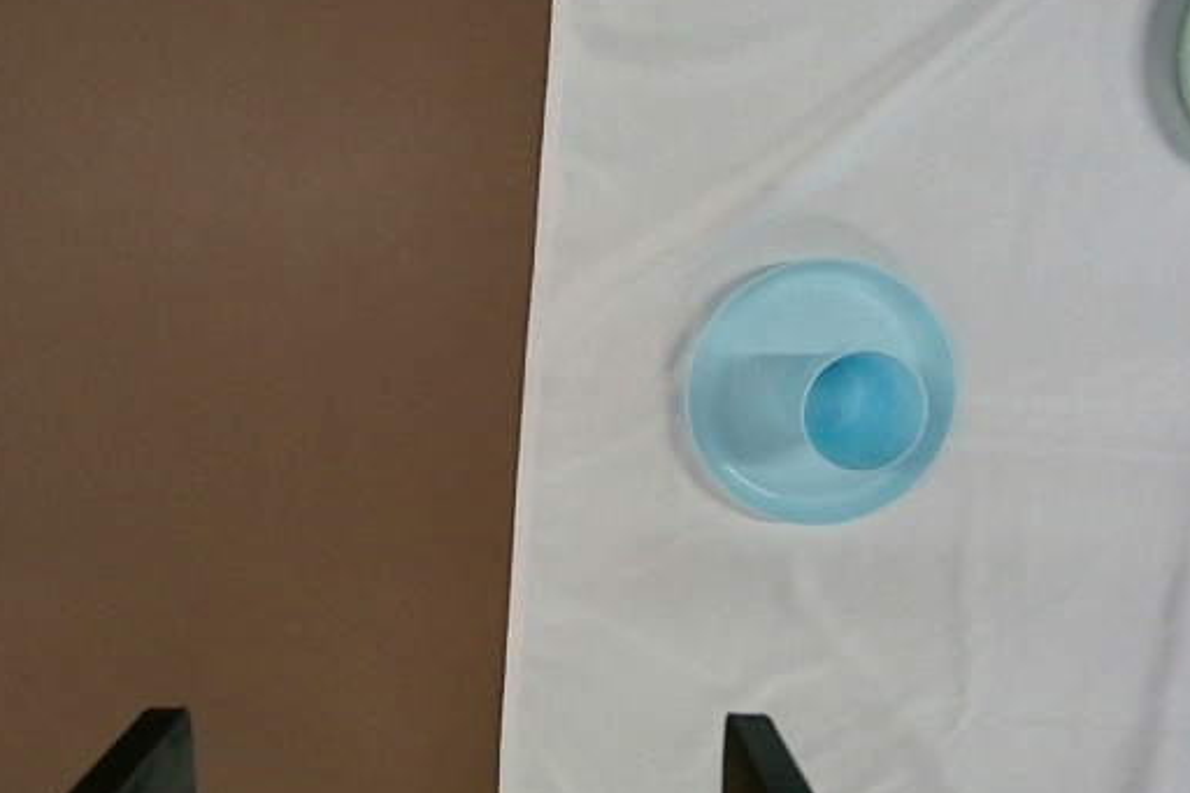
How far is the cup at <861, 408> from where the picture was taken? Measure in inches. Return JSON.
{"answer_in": 23.9}
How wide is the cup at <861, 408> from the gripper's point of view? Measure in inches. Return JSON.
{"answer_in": 3.0}
